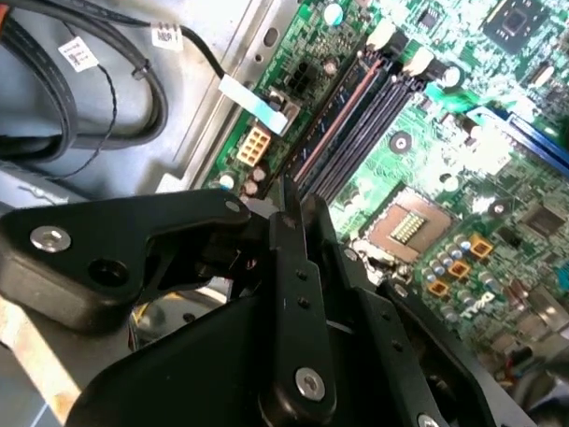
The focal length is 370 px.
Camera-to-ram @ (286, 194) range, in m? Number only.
0.143

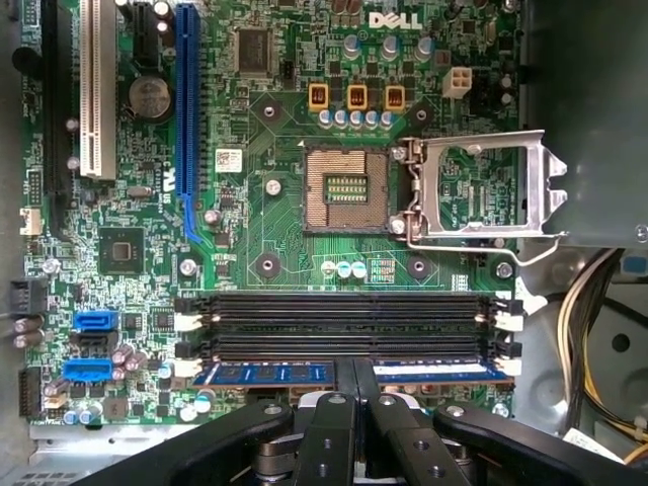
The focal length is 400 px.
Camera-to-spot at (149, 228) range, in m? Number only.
0.195

